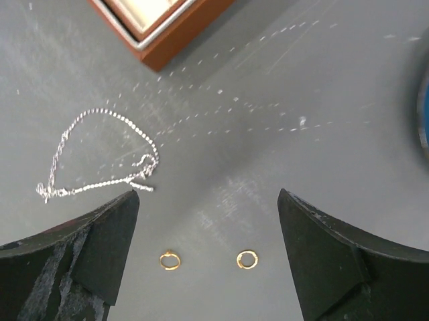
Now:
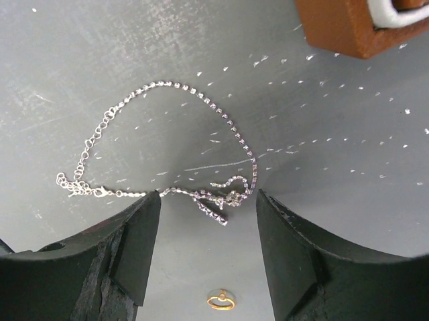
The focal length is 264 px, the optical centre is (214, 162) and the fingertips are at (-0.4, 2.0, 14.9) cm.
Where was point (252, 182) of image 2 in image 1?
[155, 155]
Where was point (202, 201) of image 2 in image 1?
[133, 181]
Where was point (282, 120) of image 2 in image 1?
[158, 113]
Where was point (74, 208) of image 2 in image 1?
[50, 209]
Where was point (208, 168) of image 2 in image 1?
[128, 155]
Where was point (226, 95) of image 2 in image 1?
[125, 108]
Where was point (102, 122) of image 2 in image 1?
[60, 142]
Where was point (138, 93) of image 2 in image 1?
[78, 119]
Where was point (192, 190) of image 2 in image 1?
[124, 177]
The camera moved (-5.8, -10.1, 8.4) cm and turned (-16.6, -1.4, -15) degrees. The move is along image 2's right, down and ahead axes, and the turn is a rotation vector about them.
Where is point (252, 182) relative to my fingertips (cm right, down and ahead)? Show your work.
Same point in image 1: (155, 155)
Lens distortion: small
With the camera's turn undone = (155, 155) rotated by (16.6, 1.4, 15) degrees = (173, 61)
Disparity in y = 61 - 182 = -121 px
Pixels from centre = 61 - 162 = -101 px
Depth = (focal length × move down - pixels from centre × move ahead) / disparity = (264 × (-10.1) - (-101) × 8.4) / (-121) = (-2666.4 - (-848.4)) / (-121) = -1818 / (-121) = 15.0 cm
Right of the camera = (x - centre x) × depth / focal length = (252 - 214) × 15.0 / 264 = 2.2 cm
Down from the camera = (y - centre y) × depth / focal length = (182 - 162) × 15.0 / 264 = 1.1 cm
From the fingertips = (right, down, depth) - fingertips = (2.2, 1.1, 15.0) - (-0.4, 2.0, 14.9) = (2.6, -0.9, 0.1) cm
Between the fingers? maybe
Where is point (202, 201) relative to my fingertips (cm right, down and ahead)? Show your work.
Same point in image 1: (133, 181)
Lens distortion: small
With the camera's turn undone = (133, 181) rotated by (16.6, 1.4, 15) degrees = (145, 83)
Disparity in y = 83 - 201 = -118 px
Pixels from centre = 83 - 162 = -79 px
Depth = (focal length × move down - pixels from centre × move ahead) / disparity = (264 × (-10.1) - (-79) × 8.4) / (-118) = (-2666.4 - (-663.6)) / (-118) = -2002.8 / (-118) = 17.0 cm
Right of the camera = (x - centre x) × depth / focal length = (202 - 214) × 17.0 / 264 = -0.8 cm
Down from the camera = (y - centre y) × depth / focal length = (201 - 162) × 17.0 / 264 = 2.5 cm
From the fingertips = (right, down, depth) - fingertips = (-0.8, 2.5, 17.0) - (-0.4, 2.0, 14.9) = (-0.4, 0.5, 2.1) cm
Between the fingers? no
